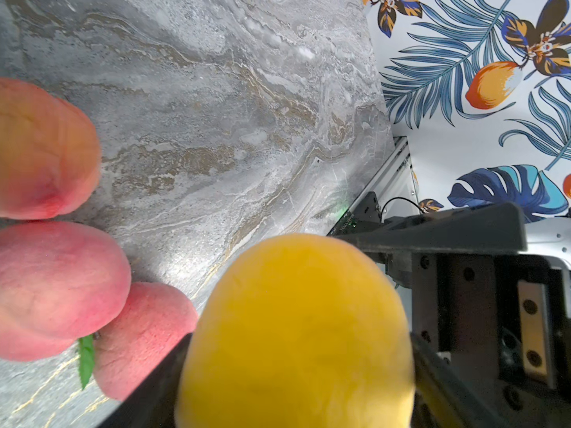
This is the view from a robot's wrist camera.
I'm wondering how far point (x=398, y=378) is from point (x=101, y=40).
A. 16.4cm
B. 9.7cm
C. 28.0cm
C. 28.0cm
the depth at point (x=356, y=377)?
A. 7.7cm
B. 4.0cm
A. 7.7cm
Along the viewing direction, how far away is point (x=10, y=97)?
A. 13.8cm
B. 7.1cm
A. 13.8cm
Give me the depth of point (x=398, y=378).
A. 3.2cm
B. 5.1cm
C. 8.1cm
C. 8.1cm
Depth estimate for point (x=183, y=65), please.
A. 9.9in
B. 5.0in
A. 9.9in
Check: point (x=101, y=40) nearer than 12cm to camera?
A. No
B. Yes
A. No
